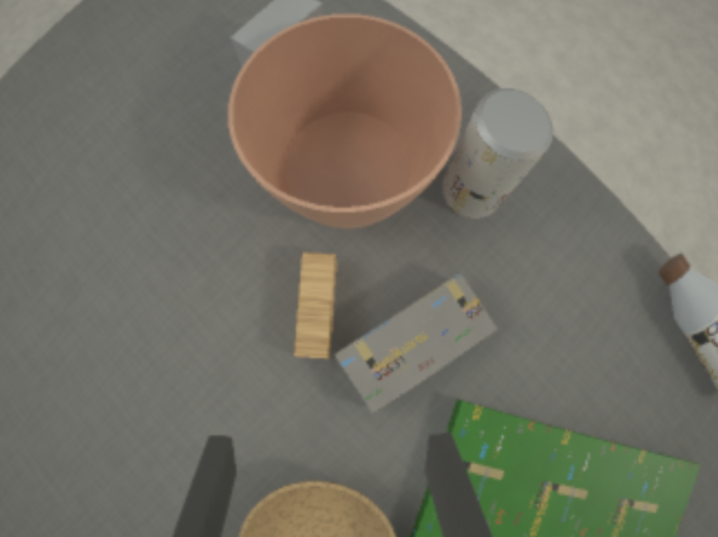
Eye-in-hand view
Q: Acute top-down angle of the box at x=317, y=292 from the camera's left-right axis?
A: about 86 degrees
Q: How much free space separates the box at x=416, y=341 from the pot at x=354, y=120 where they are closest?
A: about 64 mm
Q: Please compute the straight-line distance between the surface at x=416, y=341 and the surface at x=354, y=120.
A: about 206 mm
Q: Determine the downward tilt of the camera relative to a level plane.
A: about 79 degrees
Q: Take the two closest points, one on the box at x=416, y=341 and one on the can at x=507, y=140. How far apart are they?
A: about 56 mm
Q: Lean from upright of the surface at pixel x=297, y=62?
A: about 10 degrees
